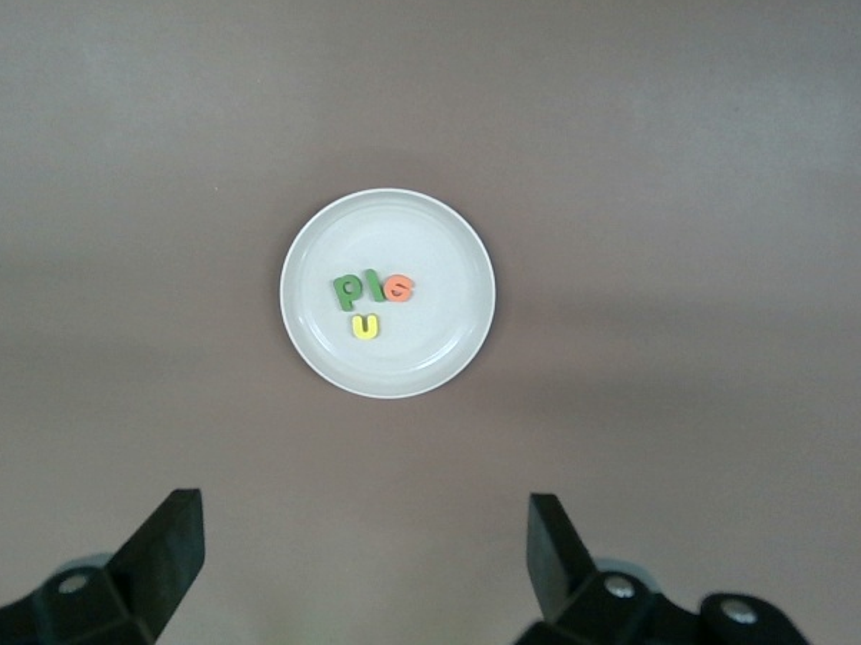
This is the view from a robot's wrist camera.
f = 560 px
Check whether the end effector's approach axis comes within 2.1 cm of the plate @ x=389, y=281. no
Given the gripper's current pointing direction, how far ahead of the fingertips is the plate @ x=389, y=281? about 36.5 cm
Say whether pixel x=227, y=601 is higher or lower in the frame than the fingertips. lower
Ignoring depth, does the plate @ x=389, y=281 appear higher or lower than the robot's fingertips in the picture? higher
